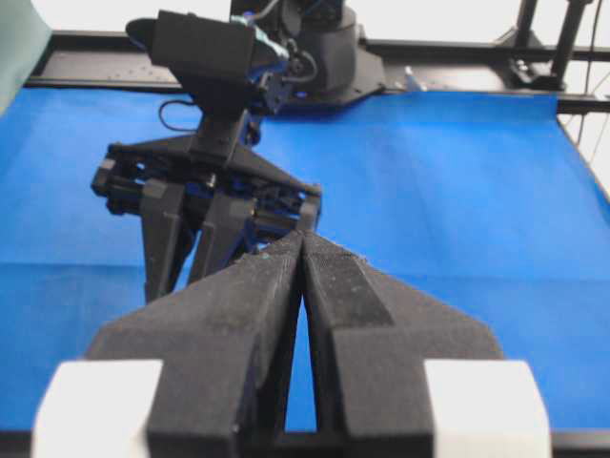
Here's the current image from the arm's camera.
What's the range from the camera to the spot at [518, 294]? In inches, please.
About 17.2 inches.

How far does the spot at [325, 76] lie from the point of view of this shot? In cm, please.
The camera is 66.4 centimetres from the spot at [325, 76].

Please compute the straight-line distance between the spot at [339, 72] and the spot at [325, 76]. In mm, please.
Straight line: 20 millimetres.

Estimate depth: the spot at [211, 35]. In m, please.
It's about 0.273 metres away.

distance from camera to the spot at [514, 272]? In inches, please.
I'd say 18.0 inches.

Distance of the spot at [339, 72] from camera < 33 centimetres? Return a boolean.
false

